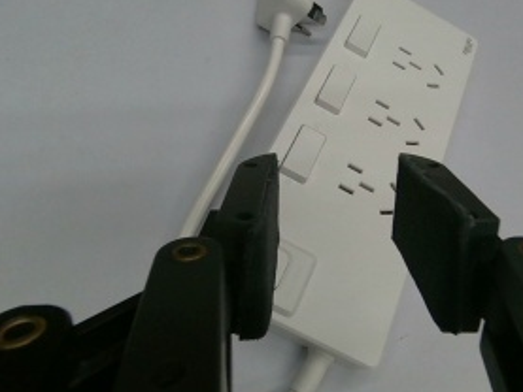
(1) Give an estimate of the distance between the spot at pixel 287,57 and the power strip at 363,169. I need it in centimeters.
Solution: 9.0 centimeters
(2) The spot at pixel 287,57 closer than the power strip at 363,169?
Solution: no
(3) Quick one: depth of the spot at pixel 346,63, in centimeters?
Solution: 22.2 centimeters
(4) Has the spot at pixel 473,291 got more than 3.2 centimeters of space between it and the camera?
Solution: yes
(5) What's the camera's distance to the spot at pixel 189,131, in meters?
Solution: 0.218 meters
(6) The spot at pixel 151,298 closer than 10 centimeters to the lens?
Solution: yes
